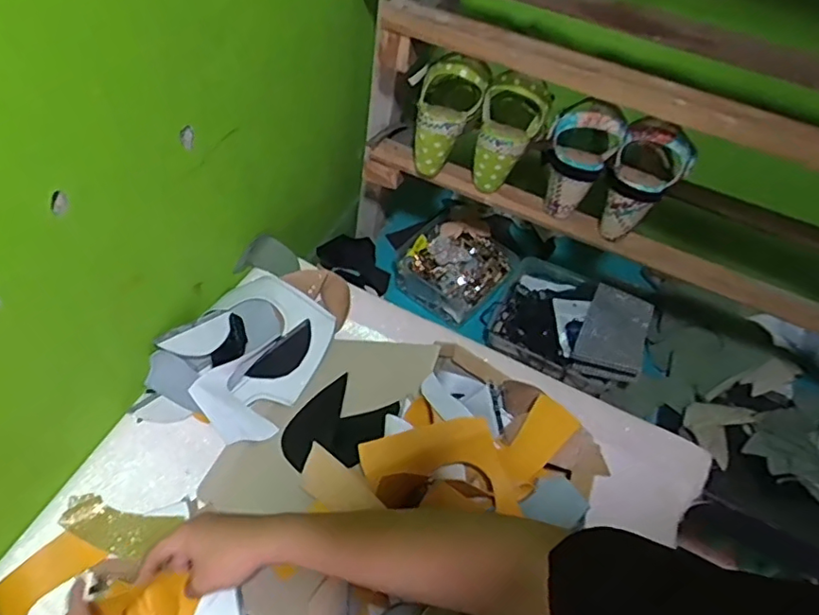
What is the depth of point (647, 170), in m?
0.66
